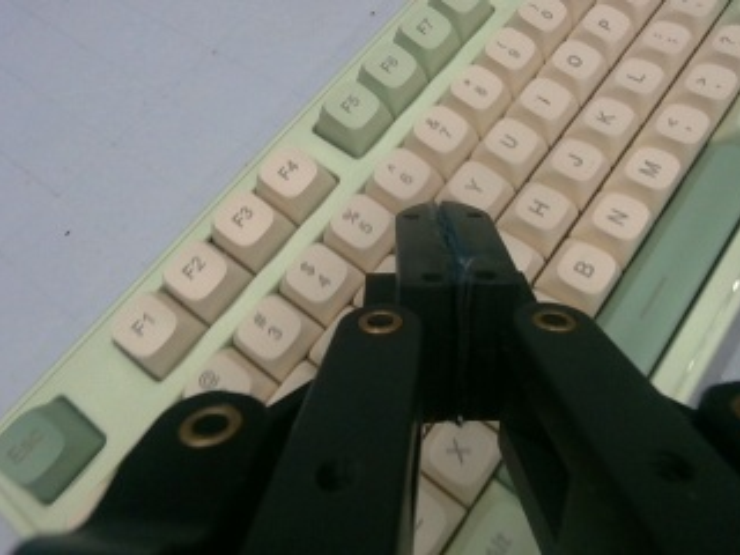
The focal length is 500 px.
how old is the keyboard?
Can't tell its age from a photo.
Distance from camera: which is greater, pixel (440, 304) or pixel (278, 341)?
pixel (278, 341)
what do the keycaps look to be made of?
They look like plastic.
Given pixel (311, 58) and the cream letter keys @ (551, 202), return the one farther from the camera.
pixel (311, 58)
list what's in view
A green and cream keyboard, a black gripper with brass-coloured pivots, and a pale bluish-grey surface under the keyboard.
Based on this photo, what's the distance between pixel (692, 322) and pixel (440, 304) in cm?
around 8.4 cm
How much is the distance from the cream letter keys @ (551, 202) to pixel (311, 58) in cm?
around 13.4 cm
